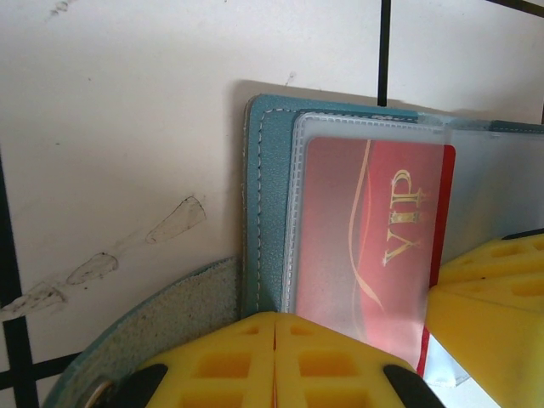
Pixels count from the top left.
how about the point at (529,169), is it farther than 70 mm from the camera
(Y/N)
Y.
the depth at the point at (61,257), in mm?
Its depth is about 71 mm.
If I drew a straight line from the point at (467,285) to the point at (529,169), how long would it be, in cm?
They're about 6.8 cm apart.
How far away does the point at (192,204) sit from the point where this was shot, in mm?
82 mm, roughly.
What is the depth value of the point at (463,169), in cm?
Around 11.6 cm.
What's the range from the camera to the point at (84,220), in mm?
Maybe 72 mm.
